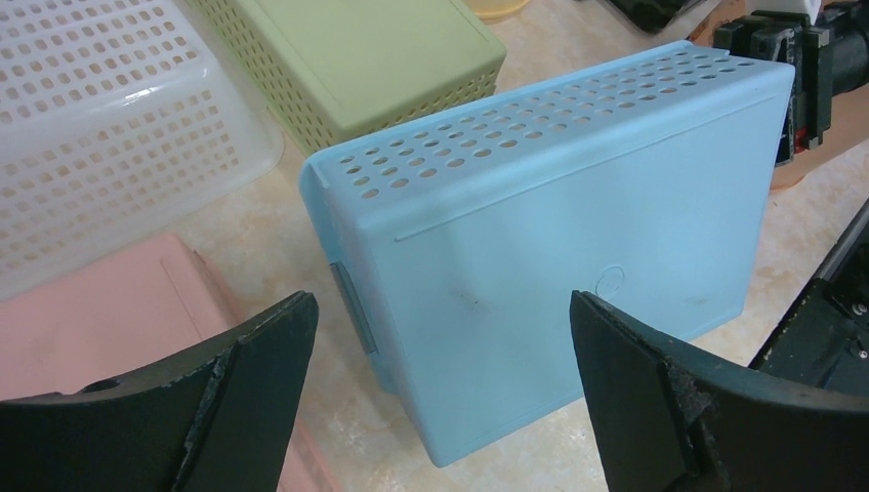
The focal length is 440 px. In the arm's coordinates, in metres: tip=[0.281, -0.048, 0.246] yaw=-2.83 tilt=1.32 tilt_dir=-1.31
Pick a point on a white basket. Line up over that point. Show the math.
White basket: at (136, 137)
Spot straight below the gripper: (407, 355)
Gap right in the image ≈ -0.190 m
Gap up in the image ≈ 0.153 m
Image right, in the arm's axes = (cos(yaw), sin(yaw)) = (cos(-2.83), sin(-2.83)) = (-0.952, -0.307)
Image up, in the arm's axes = (-sin(yaw), cos(yaw)) = (0.307, -0.952)
Move = gap right × image right + gap up × image up = -0.190 × (-0.952, -0.307) + 0.153 × (0.307, -0.952) = (0.228, -0.087) m
Goal = tip + move = (0.281, -0.048) + (0.228, -0.087) = (0.509, -0.135) m
Distance to move = √(0.228² + (-0.087)²) = 0.244 m
Lined up before moving (within 0.02 m)? 0.244 ≥ 0.02, so no
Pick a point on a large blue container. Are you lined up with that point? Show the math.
Large blue container: at (580, 183)
Spot straight below the gripper: (407, 355)
Gap right in the image ≈ 0.076 m
Gap up in the image ≈ 0.075 m
Image right, in the arm's axes = (cos(yaw), sin(yaw)) = (cos(-2.83), sin(-2.83)) = (-0.952, -0.307)
Image up, in the arm's axes = (-sin(yaw), cos(yaw)) = (0.307, -0.952)
Move = gap right × image right + gap up × image up = 0.076 × (-0.952, -0.307) + 0.075 × (0.307, -0.952) = (-0.049, -0.095) m
Goal = tip + move = (0.281, -0.048) + (-0.049, -0.095) = (0.232, -0.143) m
Distance to move = √((-0.049)² + (-0.095)²) = 0.107 m
Lined up (within 0.02 m)? 0.107 ≥ 0.02, so no
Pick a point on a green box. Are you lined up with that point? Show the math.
Green box: at (357, 64)
Spot straight below the gripper: (407, 355)
Gap right in the image ≈ -0.046 m
Gap up in the image ≈ 0.249 m
Image right, in the arm's axes = (cos(yaw), sin(yaw)) = (cos(-2.83), sin(-2.83)) = (-0.952, -0.307)
Image up, in the arm's axes = (-sin(yaw), cos(yaw)) = (0.307, -0.952)
Move = gap right × image right + gap up × image up = -0.046 × (-0.952, -0.307) + 0.249 × (0.307, -0.952) = (0.120, -0.223) m
Goal = tip + move = (0.281, -0.048) + (0.120, -0.223) = (0.401, -0.271) m
Distance to move = √(0.120² + (-0.223)²) = 0.253 m
Lined up (within 0.02 m)? 0.253 ≥ 0.02, so no
